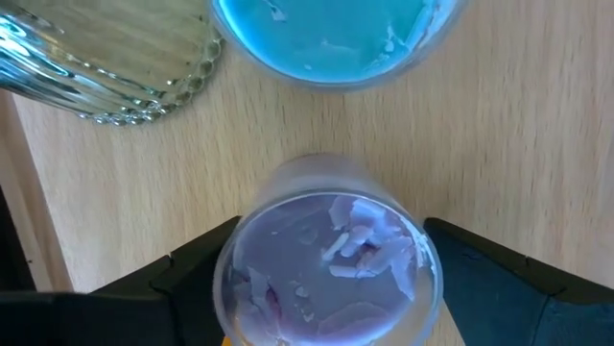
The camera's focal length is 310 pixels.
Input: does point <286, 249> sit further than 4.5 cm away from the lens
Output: yep
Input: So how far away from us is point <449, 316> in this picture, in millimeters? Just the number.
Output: 123
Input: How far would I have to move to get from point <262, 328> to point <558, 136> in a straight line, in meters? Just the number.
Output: 0.112
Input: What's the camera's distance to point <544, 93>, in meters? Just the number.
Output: 0.100
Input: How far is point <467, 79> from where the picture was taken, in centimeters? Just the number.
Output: 9.9
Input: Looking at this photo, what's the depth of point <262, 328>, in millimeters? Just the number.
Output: 79
